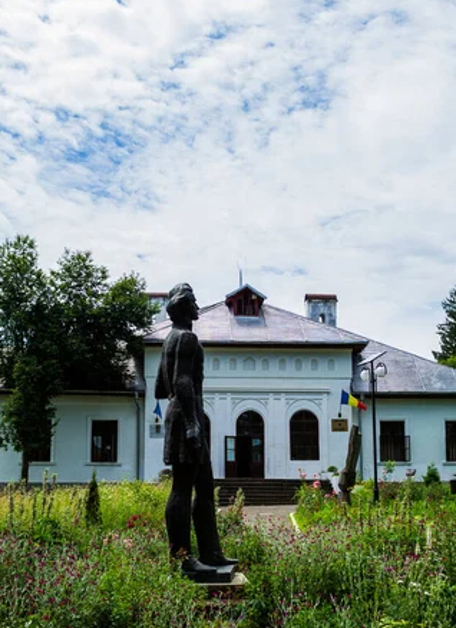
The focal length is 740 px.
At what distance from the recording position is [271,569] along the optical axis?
6.33 meters

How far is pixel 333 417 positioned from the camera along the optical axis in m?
28.7

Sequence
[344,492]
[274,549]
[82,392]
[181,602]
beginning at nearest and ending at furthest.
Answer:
[181,602], [274,549], [344,492], [82,392]

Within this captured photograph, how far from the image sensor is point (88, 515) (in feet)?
36.2

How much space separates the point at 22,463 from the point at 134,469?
4231mm

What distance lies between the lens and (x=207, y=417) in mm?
28152

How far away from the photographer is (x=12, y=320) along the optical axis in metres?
27.3

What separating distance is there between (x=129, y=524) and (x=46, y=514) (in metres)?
1.14

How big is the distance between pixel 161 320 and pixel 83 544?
85.7 feet

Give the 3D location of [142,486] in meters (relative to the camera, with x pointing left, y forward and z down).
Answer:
(1.85, 15.78, 3.75)

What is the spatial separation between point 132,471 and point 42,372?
537 centimetres

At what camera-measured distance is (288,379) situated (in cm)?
2900

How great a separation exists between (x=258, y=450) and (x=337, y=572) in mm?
22459

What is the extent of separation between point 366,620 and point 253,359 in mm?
23703

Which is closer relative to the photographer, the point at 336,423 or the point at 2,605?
the point at 2,605

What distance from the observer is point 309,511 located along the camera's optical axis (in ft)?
53.0

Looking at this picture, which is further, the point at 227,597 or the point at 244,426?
the point at 244,426

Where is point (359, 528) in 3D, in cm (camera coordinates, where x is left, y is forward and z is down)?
(-145, 802, 237)

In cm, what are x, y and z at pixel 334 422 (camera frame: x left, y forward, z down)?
(-419, 2868, 425)

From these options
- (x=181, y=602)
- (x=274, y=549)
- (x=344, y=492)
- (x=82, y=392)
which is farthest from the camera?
(x=82, y=392)

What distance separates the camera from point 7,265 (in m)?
27.7

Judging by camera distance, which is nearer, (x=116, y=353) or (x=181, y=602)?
(x=181, y=602)

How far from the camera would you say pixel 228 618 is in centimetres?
609
